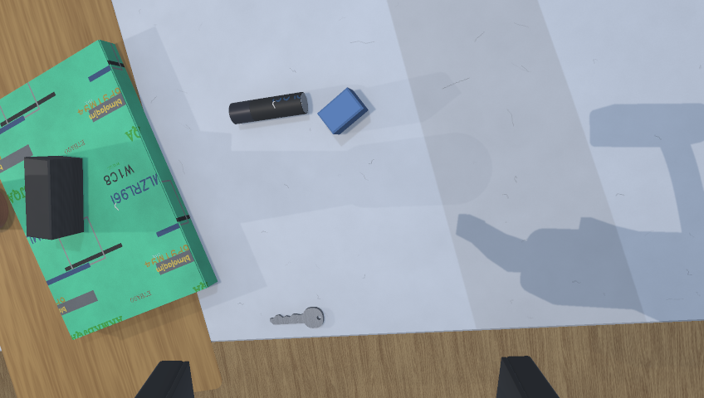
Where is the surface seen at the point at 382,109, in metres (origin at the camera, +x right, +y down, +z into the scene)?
(0.025, -0.074, 0.364)

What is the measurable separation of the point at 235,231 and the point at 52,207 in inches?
6.12

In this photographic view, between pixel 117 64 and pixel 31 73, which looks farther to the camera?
pixel 31 73

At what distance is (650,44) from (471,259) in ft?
0.67

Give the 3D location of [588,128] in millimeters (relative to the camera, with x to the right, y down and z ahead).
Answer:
(177, -53, 332)

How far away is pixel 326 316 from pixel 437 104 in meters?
0.21

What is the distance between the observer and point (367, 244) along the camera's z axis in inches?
15.02

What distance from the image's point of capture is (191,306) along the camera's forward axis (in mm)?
428

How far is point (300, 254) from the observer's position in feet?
1.30

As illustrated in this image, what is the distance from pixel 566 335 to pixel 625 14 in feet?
3.59

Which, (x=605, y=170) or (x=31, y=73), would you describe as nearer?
(x=605, y=170)

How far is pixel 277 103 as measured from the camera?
0.36 metres

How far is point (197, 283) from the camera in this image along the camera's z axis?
401 millimetres

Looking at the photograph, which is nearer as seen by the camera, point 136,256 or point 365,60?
point 365,60

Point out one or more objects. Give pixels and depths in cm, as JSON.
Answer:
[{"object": "key", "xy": [304, 317], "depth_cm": 39.9}, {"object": "book", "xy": [121, 193], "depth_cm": 40.6}, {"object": "block", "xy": [342, 111], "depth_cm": 34.7}, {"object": "battery", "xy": [268, 108], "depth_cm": 36.6}]

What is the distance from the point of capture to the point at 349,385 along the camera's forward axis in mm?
1368

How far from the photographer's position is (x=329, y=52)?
36.8cm

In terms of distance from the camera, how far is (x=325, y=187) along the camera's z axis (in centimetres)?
38.3
